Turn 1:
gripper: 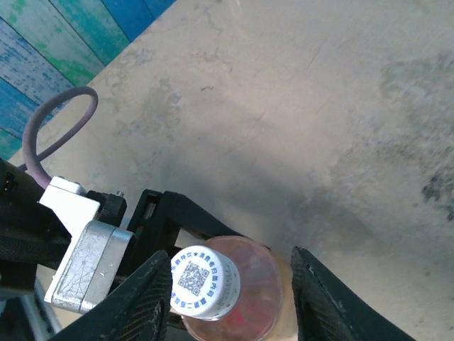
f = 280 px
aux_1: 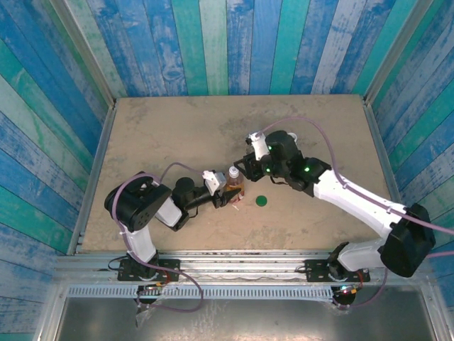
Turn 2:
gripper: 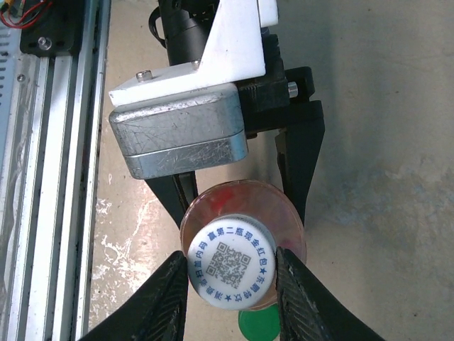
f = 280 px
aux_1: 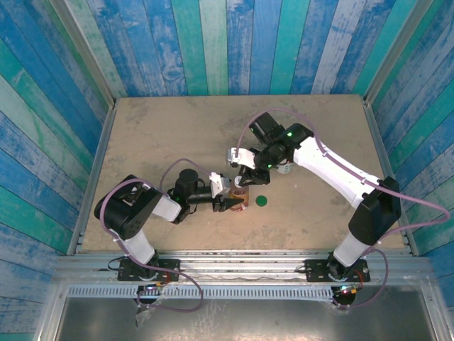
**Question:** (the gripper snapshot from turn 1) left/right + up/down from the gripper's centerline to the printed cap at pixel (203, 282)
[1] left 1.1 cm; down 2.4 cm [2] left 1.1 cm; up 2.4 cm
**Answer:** [1] left 1.1 cm; down 2.4 cm

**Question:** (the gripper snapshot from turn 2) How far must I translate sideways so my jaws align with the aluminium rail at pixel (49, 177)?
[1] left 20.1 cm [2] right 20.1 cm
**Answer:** [1] left 20.1 cm

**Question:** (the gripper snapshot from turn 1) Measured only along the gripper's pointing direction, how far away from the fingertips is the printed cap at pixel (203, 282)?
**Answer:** 1.2 cm

